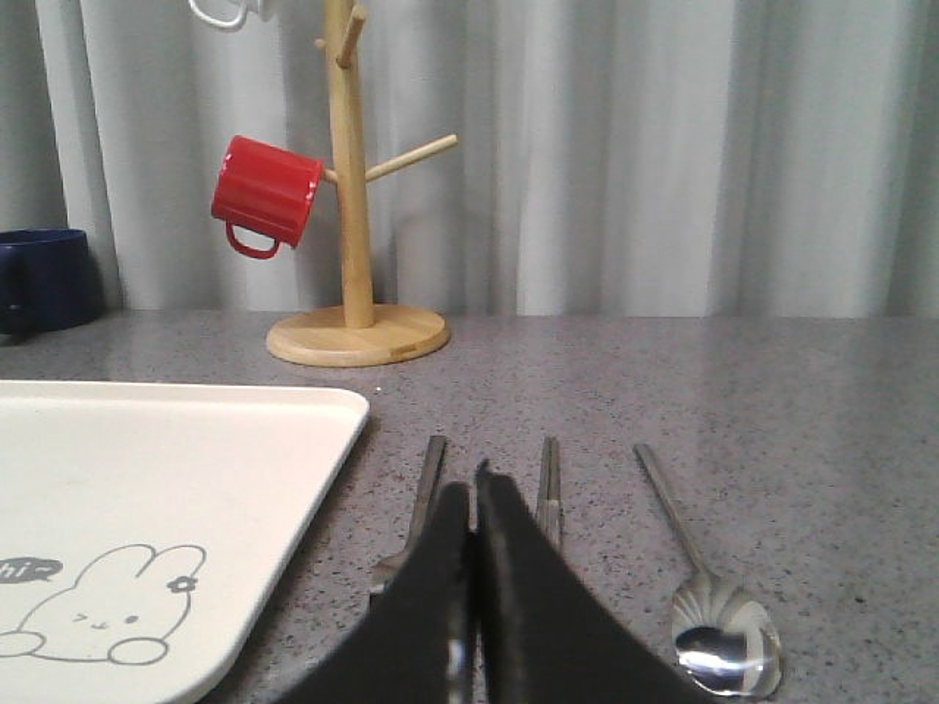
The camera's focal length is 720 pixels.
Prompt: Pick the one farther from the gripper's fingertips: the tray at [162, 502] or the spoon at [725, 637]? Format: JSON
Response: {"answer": "tray"}

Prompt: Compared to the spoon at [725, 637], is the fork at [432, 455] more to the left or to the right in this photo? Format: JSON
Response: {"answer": "left"}

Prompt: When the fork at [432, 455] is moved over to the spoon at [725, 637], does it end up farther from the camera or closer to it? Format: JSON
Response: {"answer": "closer"}

